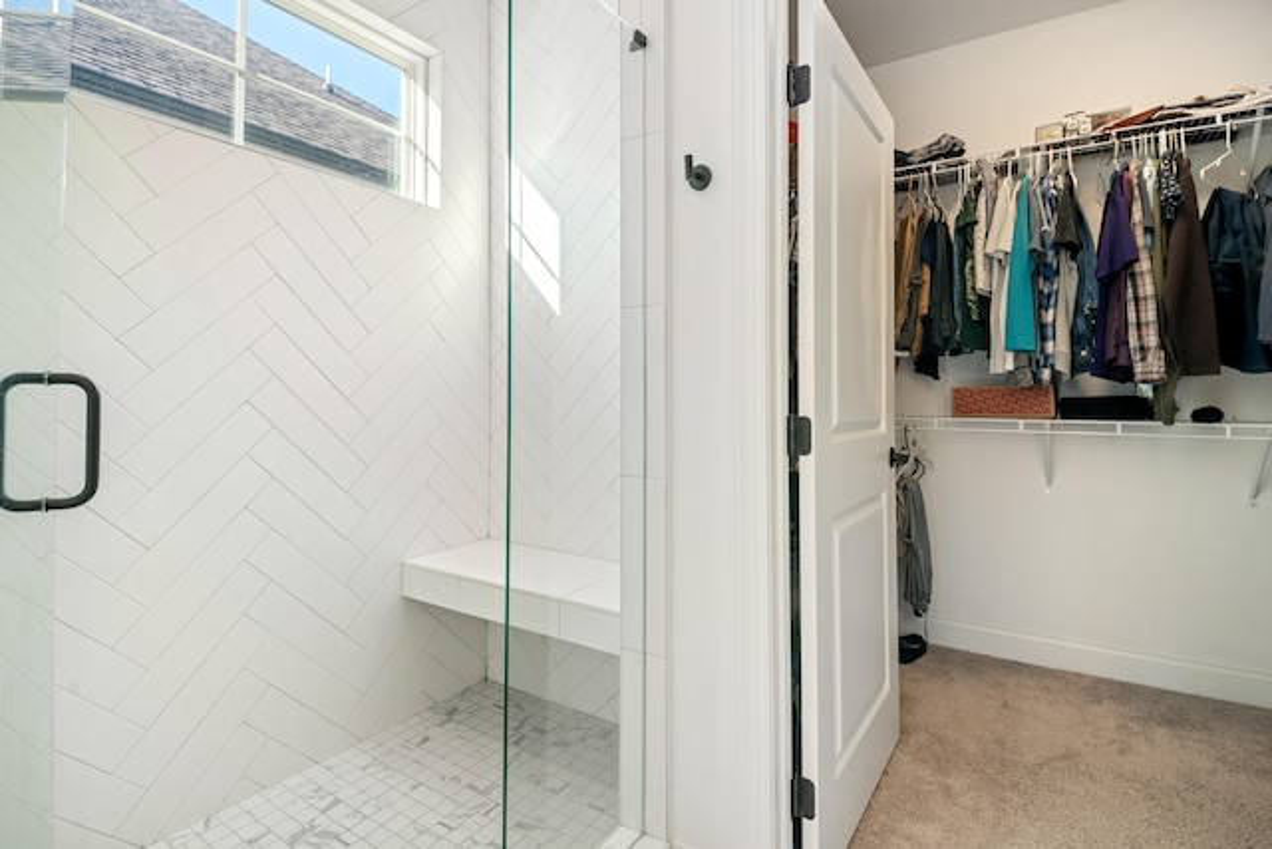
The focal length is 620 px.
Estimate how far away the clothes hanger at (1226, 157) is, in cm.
223.4
